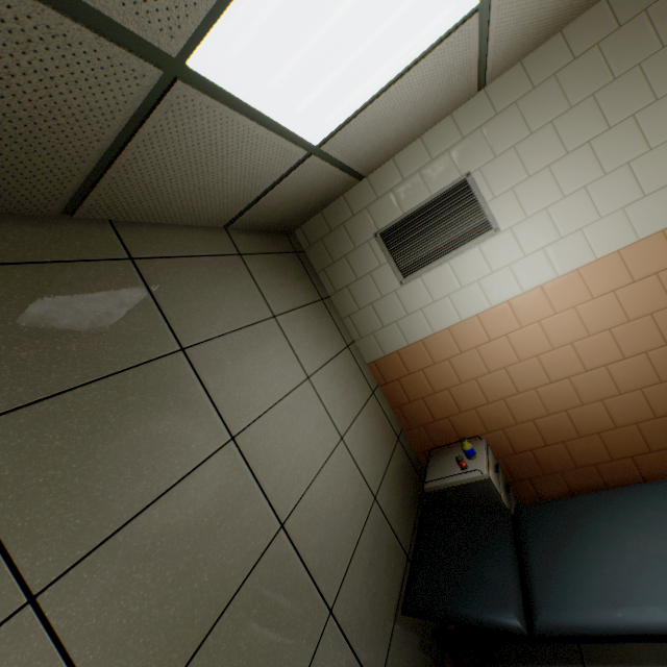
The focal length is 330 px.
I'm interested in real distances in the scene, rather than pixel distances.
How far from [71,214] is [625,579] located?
114 inches

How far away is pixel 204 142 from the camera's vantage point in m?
1.41

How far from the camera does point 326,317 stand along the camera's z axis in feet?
9.72

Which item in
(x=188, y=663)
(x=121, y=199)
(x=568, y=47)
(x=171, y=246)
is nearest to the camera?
(x=188, y=663)

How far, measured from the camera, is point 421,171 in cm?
265

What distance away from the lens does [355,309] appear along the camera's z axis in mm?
3141

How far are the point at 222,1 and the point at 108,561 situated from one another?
1.69m

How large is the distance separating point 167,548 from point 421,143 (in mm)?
2951

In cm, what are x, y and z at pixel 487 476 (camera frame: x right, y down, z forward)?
(112, 104, 242)

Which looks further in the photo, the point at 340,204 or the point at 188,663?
the point at 340,204

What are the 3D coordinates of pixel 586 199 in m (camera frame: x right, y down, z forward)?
(1.75, -0.93, 2.31)

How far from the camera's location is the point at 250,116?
1.43 m

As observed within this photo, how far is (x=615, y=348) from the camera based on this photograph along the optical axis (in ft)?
8.04

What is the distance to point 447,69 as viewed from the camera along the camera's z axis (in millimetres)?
1862

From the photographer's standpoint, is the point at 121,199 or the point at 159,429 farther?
the point at 121,199

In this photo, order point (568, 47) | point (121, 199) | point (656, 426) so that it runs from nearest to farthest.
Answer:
point (121, 199), point (568, 47), point (656, 426)

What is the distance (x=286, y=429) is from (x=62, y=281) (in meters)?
1.25

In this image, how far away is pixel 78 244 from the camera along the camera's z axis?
4.57ft

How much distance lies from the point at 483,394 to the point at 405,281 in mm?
1180

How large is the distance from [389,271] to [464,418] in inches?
58.2

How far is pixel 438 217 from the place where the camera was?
267 centimetres

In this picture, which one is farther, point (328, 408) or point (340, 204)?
point (340, 204)

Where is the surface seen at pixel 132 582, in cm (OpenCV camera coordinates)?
(-64, 79, 106)
